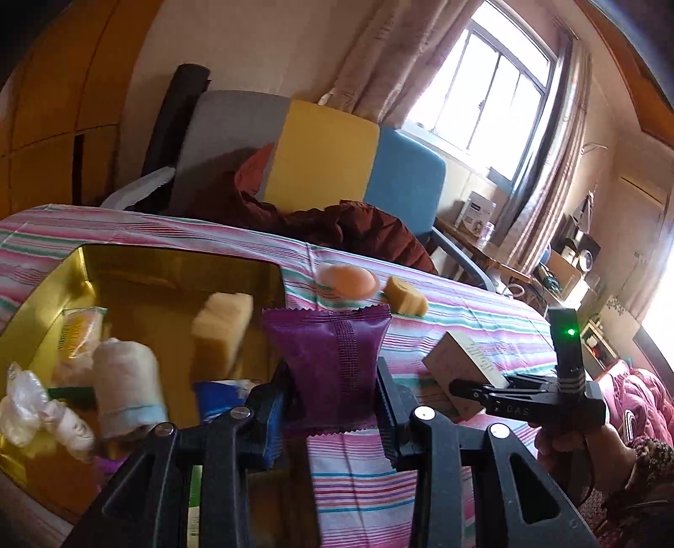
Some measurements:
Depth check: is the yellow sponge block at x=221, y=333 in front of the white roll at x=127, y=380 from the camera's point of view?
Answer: No.
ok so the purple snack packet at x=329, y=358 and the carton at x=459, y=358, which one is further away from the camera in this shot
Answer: carton
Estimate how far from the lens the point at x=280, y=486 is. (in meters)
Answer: 0.143
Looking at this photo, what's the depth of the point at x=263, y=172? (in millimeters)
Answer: 857
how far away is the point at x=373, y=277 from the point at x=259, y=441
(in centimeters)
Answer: 33.4
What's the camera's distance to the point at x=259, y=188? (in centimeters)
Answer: 81.6
